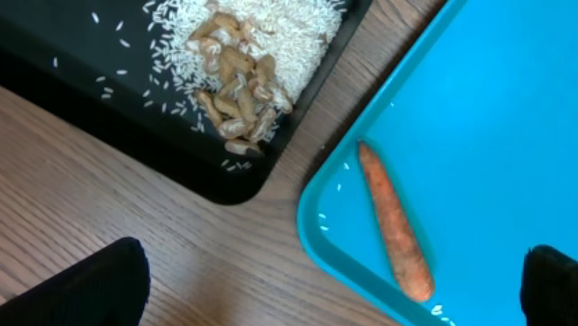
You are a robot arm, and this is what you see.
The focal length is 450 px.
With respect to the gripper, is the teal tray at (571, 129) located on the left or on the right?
right
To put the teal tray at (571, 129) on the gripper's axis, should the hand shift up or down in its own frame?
Move down.
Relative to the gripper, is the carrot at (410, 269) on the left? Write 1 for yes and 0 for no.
0
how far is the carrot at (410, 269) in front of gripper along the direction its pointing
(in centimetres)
That'd be 16.6 centimetres.
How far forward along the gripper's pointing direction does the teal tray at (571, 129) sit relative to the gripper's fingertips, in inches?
9.0 inches more.
